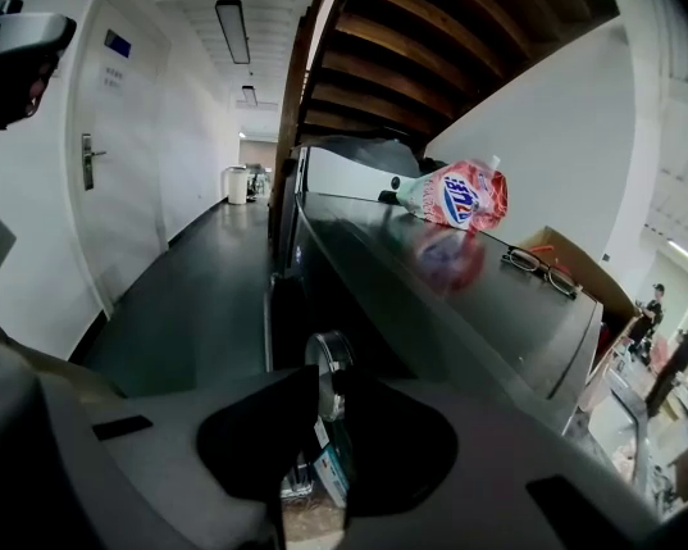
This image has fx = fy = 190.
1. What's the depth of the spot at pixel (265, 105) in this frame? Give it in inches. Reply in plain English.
From where the picture was taken, the spot at pixel (265, 105) is about 136.7 inches away.
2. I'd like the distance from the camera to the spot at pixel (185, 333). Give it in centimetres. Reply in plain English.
The camera sees the spot at pixel (185, 333) at a depth of 89.3 centimetres.
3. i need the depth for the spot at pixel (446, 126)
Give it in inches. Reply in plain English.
The z-distance from the camera to the spot at pixel (446, 126) is 54.3 inches.
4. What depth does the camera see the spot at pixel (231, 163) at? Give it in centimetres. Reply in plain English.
The distance between the lens and the spot at pixel (231, 163) is 398.5 centimetres.
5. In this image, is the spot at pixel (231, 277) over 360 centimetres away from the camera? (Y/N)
N
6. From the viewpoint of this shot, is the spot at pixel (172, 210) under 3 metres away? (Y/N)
Y
